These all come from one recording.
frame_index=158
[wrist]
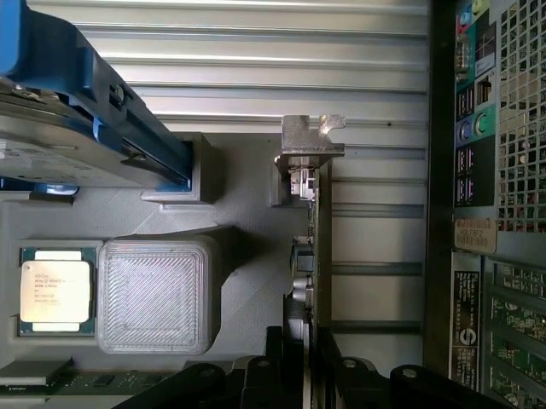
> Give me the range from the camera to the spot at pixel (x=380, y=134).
About 23 centimeters.
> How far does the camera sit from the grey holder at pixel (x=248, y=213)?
About 22 centimeters.
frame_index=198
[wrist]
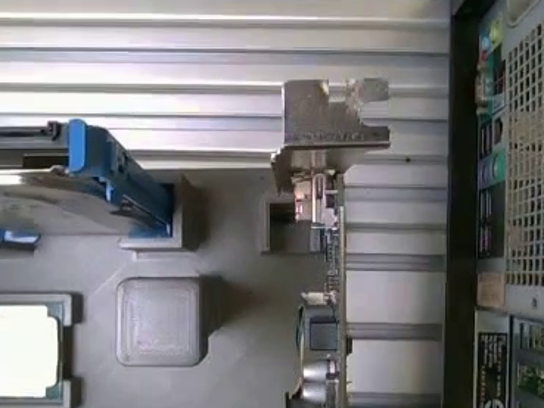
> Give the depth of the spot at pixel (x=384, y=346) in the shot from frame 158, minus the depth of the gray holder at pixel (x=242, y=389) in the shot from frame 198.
-9 centimeters.
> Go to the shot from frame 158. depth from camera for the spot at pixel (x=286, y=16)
About 23 centimeters.
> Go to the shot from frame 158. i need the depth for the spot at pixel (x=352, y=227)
About 23 centimeters.
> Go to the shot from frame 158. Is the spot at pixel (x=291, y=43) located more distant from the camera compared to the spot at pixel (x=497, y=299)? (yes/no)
Yes.
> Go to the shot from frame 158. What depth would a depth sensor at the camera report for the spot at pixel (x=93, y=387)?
About 20 centimeters.
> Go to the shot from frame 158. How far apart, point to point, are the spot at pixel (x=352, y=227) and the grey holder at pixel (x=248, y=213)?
About 7 centimeters.
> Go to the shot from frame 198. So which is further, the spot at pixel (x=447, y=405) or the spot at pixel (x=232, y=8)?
The spot at pixel (x=232, y=8).
